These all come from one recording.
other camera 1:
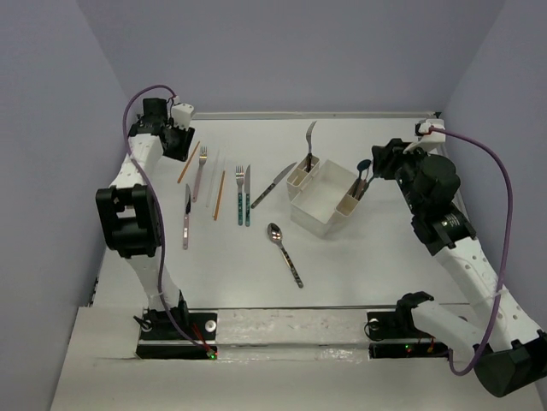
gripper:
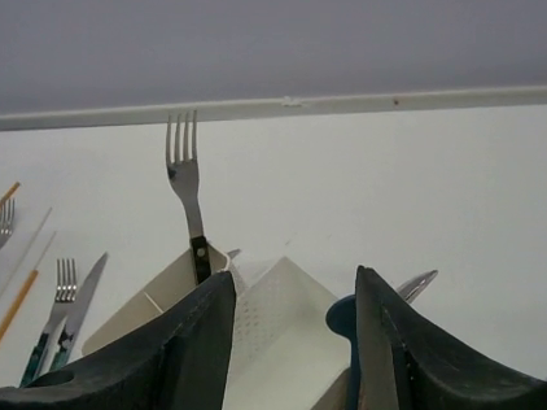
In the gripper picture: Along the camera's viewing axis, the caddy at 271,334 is 469mm out.
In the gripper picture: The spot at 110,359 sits 85mm from the camera.
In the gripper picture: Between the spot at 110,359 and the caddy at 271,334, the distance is 396mm.
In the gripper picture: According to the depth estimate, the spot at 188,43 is 663mm from the camera.
